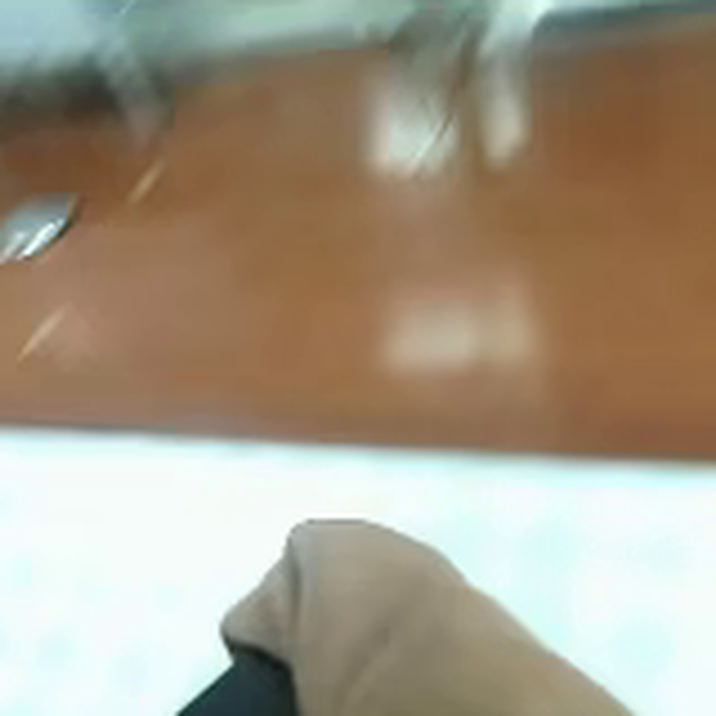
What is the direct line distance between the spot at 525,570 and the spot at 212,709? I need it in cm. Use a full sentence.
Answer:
A straight line from the spot at 525,570 to the spot at 212,709 would be 64.0cm long.
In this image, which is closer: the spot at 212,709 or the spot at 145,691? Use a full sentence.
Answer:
Between the spot at 212,709 and the spot at 145,691, the lens is nearest to the spot at 212,709.
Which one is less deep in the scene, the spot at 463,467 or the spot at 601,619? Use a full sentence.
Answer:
Out of the spot at 463,467 and the spot at 601,619, closest to the camera is the spot at 601,619.
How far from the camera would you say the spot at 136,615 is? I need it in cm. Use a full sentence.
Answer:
By my estimate, the spot at 136,615 is 81.4cm from the camera.
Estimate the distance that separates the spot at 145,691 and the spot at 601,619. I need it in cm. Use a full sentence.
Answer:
Measured in 3D, the distance from the spot at 145,691 to the spot at 601,619 is 34.3cm.
